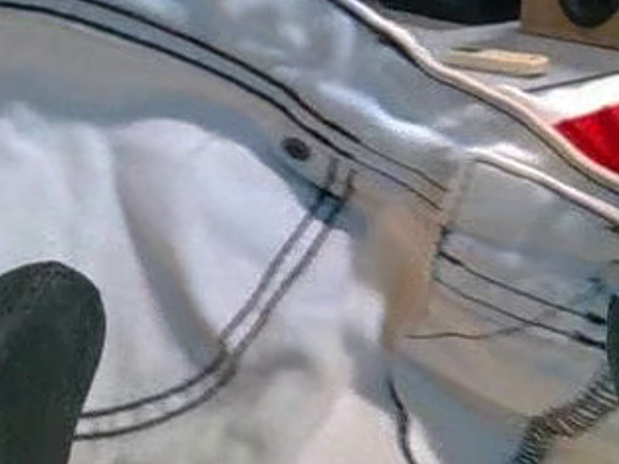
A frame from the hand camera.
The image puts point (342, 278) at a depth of 22.9 centimetres.
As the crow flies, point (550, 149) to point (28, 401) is 14.7 centimetres.
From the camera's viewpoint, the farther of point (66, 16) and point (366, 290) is point (366, 290).
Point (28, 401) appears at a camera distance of 7.7 centimetres.
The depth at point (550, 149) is 19.2 centimetres.
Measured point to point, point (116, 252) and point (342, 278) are 6.3 centimetres apart.
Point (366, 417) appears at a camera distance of 22.2 centimetres.
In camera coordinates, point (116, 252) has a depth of 21.6 centimetres.
